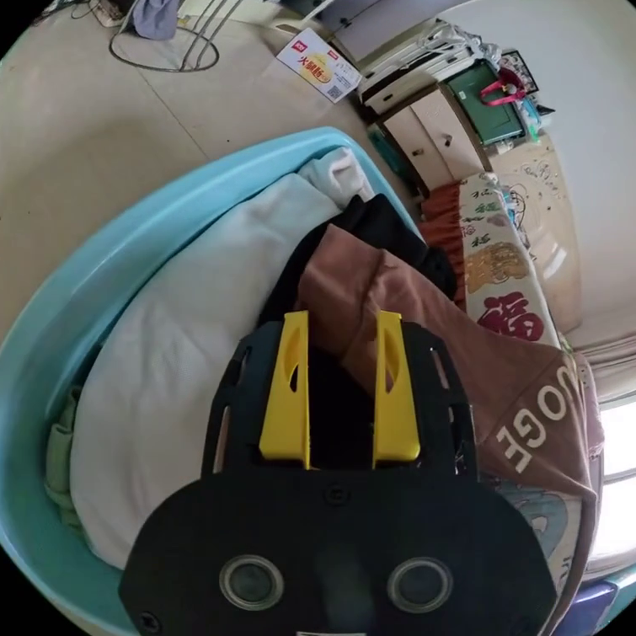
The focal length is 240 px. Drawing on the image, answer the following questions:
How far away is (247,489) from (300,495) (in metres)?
0.01

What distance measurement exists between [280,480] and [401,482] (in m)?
0.03

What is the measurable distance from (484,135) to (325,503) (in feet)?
6.47

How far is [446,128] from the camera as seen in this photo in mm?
990

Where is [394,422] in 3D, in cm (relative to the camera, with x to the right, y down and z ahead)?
(2.4, 3.4, 6.9)

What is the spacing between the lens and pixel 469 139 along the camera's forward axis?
97.5 cm

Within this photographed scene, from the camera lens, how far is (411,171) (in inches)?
51.31

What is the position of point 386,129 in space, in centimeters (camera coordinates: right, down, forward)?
(40.3, -118.6, 116.1)

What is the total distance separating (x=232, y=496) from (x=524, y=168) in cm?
236.5

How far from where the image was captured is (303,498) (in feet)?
0.16

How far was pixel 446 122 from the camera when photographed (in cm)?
96.0

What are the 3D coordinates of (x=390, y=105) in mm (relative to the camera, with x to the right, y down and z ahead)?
(427, -1351, 1088)

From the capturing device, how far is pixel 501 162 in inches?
49.17

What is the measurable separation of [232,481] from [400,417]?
54 millimetres

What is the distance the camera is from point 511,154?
117.1cm

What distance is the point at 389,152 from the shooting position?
4.110 ft

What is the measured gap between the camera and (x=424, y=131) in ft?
3.50

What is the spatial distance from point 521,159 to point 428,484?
2307 millimetres
